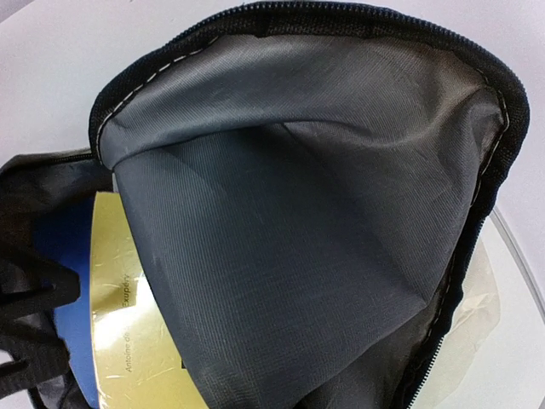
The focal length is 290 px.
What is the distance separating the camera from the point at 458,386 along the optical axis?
0.267 metres

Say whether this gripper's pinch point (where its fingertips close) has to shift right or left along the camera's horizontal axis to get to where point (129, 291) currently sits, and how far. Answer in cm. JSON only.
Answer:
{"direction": "left", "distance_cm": 7.5}

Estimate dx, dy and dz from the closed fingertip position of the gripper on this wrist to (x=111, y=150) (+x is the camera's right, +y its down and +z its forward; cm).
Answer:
(-6.0, -7.2, 0.4)

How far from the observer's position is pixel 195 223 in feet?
0.272

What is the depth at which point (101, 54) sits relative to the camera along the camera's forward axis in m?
0.283

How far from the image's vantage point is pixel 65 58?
27.3cm

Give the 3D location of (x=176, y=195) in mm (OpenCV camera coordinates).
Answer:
(-27, -3, 87)

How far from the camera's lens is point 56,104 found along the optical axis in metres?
0.259

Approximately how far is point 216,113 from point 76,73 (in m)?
0.300

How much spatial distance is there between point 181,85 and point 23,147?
0.934 ft

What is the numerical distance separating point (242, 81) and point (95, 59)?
30.6 cm

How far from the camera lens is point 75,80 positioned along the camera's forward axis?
270mm

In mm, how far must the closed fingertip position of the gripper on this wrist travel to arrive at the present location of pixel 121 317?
91

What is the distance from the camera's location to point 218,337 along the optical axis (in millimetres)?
71

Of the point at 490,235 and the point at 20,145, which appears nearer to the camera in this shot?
the point at 20,145

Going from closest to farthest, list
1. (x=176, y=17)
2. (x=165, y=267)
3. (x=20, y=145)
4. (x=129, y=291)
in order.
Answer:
(x=165, y=267), (x=129, y=291), (x=20, y=145), (x=176, y=17)

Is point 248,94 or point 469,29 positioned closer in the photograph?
point 248,94

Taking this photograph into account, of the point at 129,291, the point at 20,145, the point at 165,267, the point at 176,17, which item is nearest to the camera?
the point at 165,267

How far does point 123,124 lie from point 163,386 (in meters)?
0.137

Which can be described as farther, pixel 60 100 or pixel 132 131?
pixel 60 100

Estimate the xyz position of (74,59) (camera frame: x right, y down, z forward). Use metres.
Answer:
(-0.234, -0.178, 0.275)

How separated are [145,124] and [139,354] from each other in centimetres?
12.0

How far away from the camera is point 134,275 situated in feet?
0.466

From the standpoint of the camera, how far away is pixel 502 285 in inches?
12.53

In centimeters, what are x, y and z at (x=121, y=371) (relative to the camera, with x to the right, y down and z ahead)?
(-8.1, 9.3, 13.2)

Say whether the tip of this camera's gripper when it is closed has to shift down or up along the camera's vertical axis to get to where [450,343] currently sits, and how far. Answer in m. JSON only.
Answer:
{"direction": "down", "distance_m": 0.116}

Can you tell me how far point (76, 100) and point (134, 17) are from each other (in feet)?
0.468
